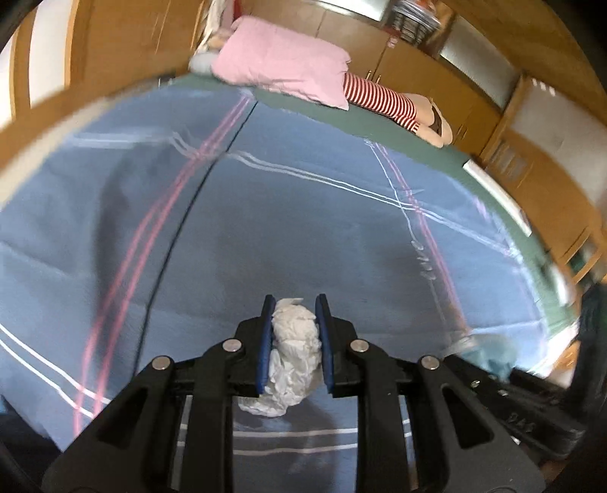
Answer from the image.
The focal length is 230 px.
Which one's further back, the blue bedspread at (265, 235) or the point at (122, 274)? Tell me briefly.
The blue bedspread at (265, 235), by depth.
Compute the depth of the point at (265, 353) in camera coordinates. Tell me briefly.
7.8 cm.
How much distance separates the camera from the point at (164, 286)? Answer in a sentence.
The point at (164, 286) sits about 15.8 cm away.
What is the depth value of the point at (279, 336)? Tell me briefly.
Depth: 9.2 cm.
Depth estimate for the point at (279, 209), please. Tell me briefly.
Approximately 25.3 cm.
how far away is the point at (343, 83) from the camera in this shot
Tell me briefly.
Close to 75.0 cm.
